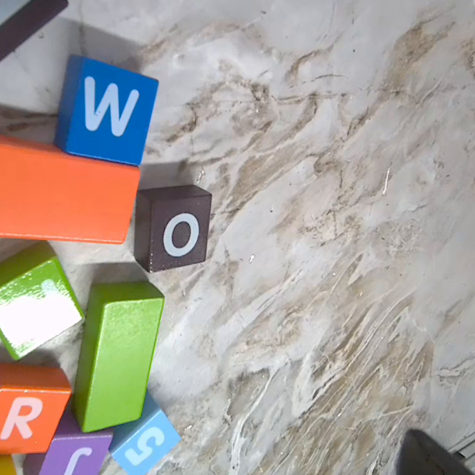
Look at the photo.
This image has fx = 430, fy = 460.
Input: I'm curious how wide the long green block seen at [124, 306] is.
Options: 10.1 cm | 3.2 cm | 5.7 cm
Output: 3.2 cm
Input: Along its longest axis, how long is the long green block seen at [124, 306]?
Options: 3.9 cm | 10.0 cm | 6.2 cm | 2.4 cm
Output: 6.2 cm
